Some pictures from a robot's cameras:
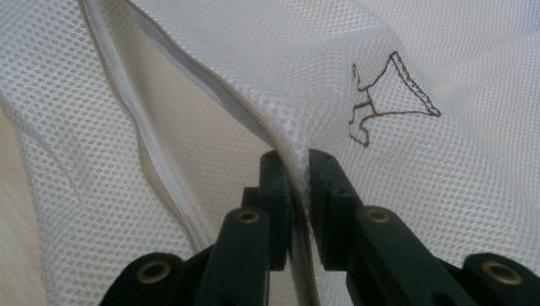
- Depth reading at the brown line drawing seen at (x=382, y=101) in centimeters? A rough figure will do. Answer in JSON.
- {"estimate_cm": 21}
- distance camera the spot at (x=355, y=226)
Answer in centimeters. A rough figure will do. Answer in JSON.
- {"estimate_cm": 7}
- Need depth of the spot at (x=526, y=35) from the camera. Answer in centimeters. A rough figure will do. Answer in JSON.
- {"estimate_cm": 27}
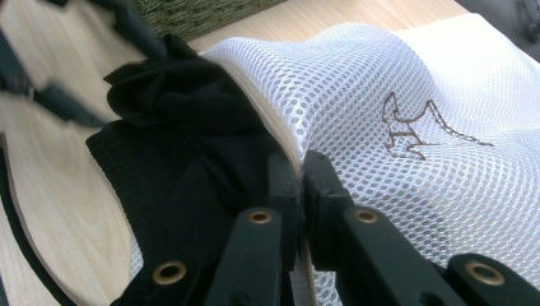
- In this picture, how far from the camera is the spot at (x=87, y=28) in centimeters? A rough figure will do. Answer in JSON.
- {"estimate_cm": 29}
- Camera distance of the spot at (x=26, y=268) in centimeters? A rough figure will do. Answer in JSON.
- {"estimate_cm": 19}
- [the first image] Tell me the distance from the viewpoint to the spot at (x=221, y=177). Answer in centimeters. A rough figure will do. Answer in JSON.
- {"estimate_cm": 17}
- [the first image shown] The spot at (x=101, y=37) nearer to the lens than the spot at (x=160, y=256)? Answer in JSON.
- {"estimate": false}
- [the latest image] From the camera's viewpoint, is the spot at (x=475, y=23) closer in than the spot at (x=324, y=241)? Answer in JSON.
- {"estimate": false}
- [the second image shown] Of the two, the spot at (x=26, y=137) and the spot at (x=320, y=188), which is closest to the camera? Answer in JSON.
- {"estimate": "spot at (x=320, y=188)"}
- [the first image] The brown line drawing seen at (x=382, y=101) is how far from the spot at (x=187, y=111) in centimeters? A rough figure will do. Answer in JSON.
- {"estimate_cm": 14}
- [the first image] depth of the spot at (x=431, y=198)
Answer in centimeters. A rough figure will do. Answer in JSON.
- {"estimate_cm": 18}
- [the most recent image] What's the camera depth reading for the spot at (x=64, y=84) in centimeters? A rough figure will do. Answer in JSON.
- {"estimate_cm": 26}
